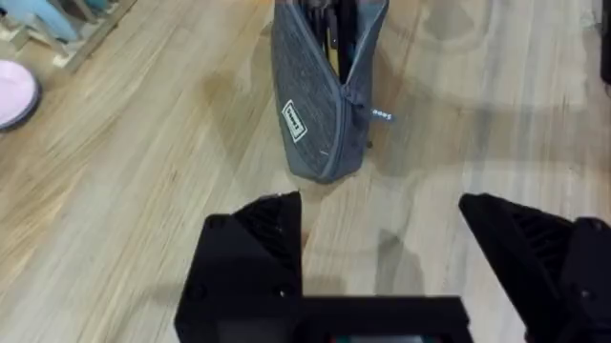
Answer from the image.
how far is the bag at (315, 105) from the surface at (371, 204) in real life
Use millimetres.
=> roughly 121 mm
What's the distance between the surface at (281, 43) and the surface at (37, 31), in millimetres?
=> Around 259 mm, point to point.
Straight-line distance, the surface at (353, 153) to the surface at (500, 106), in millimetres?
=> Roughly 217 mm.
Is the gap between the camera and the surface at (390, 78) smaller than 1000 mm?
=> Yes.
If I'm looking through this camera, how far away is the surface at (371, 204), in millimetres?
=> It's 357 mm away.
